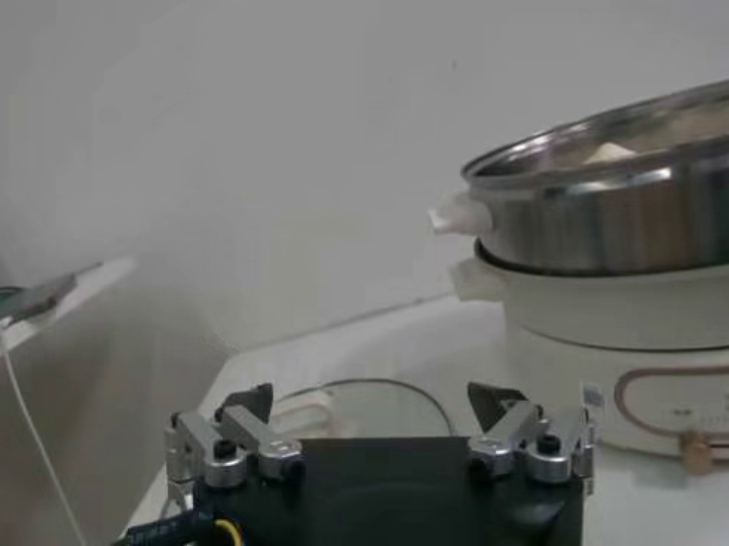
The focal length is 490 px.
How much farther from the viewer is the cover @ 357,404 than the steamer @ 654,208? Report lengths in centimetres. Answer in a sentence.

The extra depth of the cover @ 357,404 over the steamer @ 654,208 is 27cm.

Tell me how far into the scene the spot at pixel 579,361 sits, measured from the camera. Report lengths in centimetres. Answer in a sentence.

The distance from the camera to the spot at pixel 579,361 is 36cm.

Between the spot at pixel 187,358 and the spot at pixel 184,327, how far is it? Report lengths in centimetres. Answer in a sentence.

The real-world distance between the spot at pixel 184,327 and the spot at pixel 187,358 is approximately 6cm.

Can you tell how far the spot at pixel 58,134 is from the camera? Report lengths in centimetres. Answer in a sentence.

From the viewpoint of this photo, the spot at pixel 58,134 is 72cm away.

